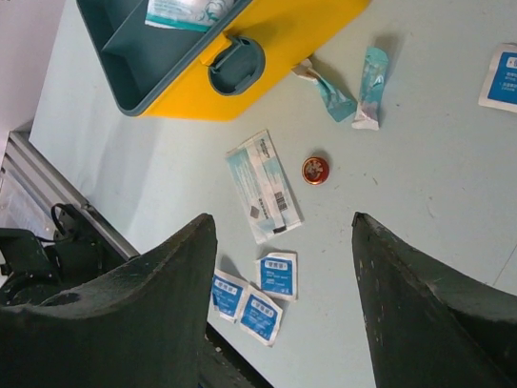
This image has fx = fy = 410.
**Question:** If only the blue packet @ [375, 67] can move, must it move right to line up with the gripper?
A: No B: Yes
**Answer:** A

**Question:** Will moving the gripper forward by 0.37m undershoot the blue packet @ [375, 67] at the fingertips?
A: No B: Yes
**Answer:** A

